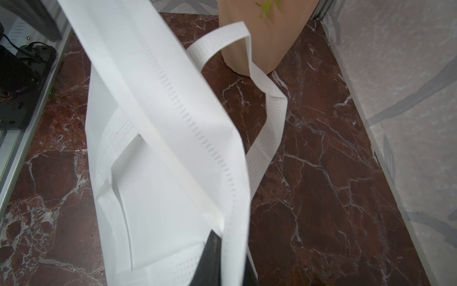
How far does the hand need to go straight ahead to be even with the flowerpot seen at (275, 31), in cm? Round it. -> Approximately 27cm.
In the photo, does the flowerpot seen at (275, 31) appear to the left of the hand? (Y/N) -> N.
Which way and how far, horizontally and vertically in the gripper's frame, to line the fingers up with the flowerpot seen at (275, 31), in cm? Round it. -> 9cm right and 13cm up.
